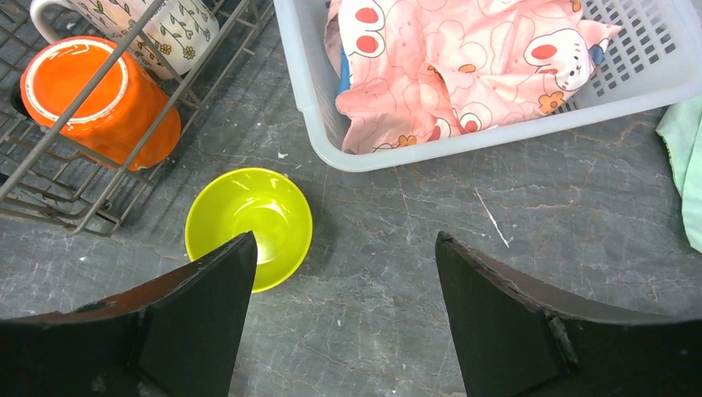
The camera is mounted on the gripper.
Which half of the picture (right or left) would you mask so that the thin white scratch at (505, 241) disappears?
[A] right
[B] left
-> A
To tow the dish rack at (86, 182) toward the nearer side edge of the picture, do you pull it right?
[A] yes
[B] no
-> B
